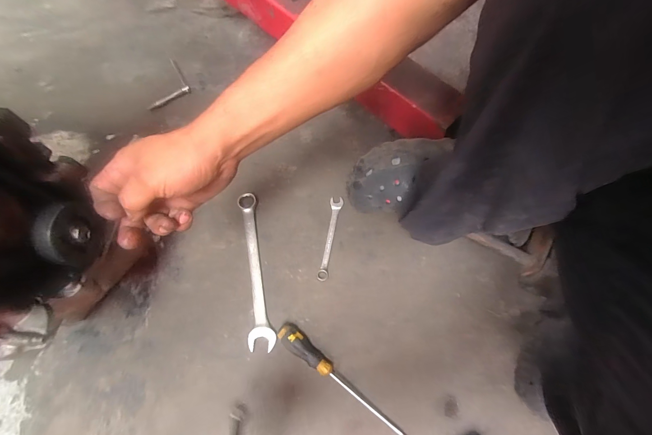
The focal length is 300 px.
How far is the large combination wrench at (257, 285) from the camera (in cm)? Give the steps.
Opposite edges: (243, 194), (253, 352)
True size across the view ~ 28.2 cm
Size in the image = sqrt((253 - 243)**2 + (352 - 194)**2) = 158 px
Depth = focal length * true size / size in the image = 300 * 28.2 / 158 = 53.5 cm
